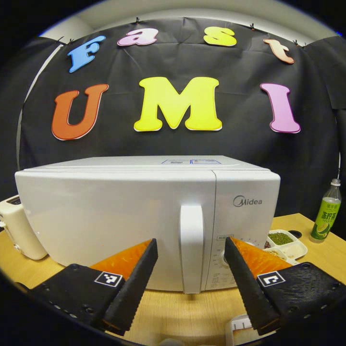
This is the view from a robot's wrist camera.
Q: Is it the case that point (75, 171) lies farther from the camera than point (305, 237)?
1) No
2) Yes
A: 1)
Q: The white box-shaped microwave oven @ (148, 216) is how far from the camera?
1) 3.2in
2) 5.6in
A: 2)
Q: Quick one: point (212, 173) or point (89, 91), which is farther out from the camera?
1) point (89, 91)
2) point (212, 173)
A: 1)
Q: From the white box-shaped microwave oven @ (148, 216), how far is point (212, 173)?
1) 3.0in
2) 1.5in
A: 1)
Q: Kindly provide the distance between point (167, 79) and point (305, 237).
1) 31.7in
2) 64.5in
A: 1)
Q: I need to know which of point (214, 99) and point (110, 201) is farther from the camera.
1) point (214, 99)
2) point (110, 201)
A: 1)
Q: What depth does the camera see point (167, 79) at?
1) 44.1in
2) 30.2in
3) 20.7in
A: 3)
